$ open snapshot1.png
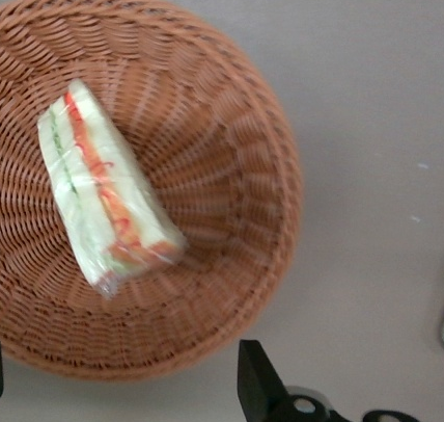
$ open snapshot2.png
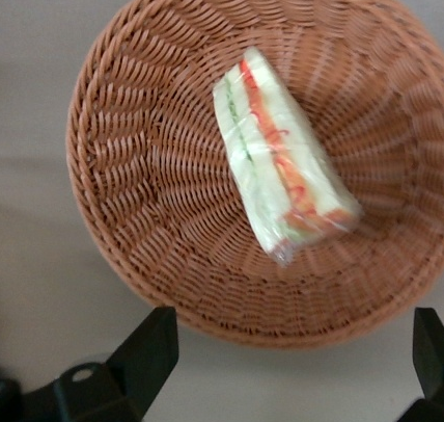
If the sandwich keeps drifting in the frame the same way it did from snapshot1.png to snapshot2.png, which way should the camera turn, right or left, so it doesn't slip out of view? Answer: Right.
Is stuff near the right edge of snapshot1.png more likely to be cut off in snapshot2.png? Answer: Yes.
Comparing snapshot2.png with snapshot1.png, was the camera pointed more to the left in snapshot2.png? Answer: Yes.
